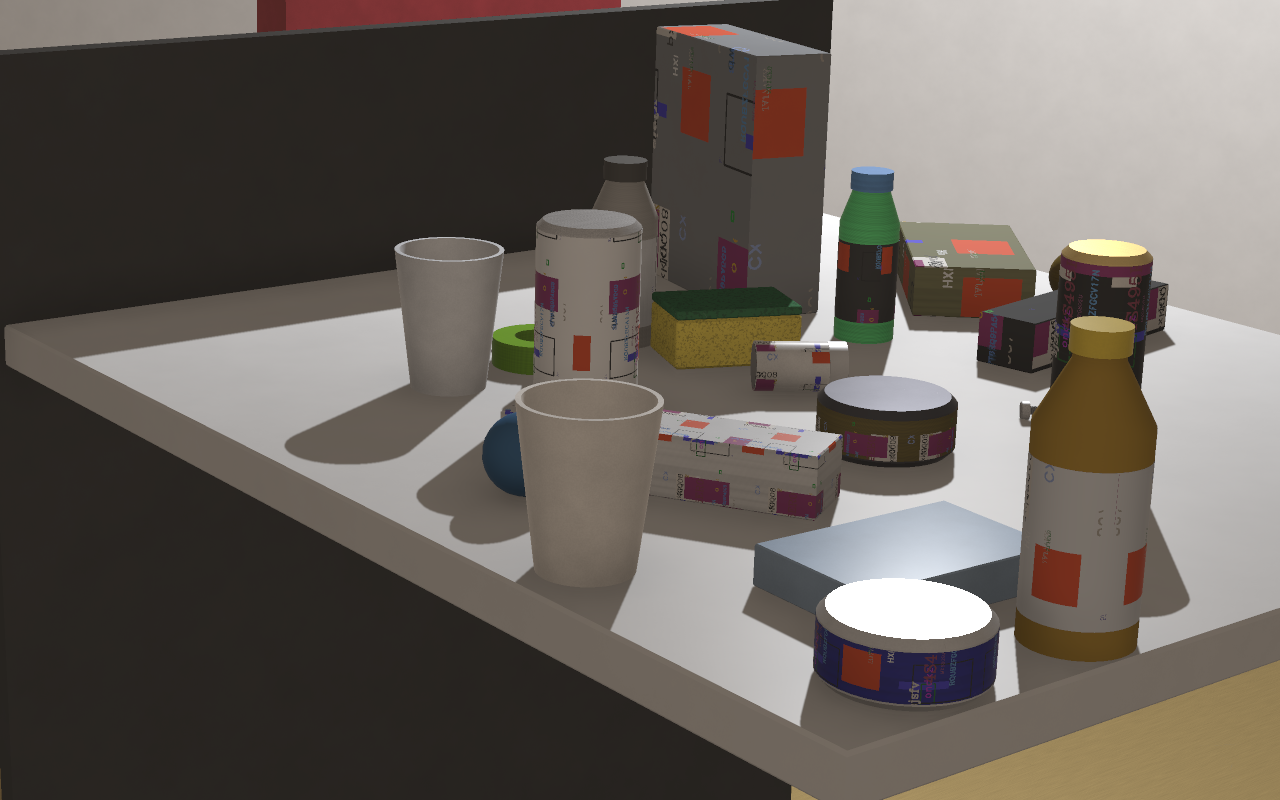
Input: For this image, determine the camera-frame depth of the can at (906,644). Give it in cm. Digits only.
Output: 108
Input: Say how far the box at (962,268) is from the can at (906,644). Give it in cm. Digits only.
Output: 74
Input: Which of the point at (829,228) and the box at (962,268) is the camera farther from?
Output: point at (829,228)
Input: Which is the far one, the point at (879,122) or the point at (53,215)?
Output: point at (879,122)
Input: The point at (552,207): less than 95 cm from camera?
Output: no
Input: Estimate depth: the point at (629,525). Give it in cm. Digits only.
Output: 122
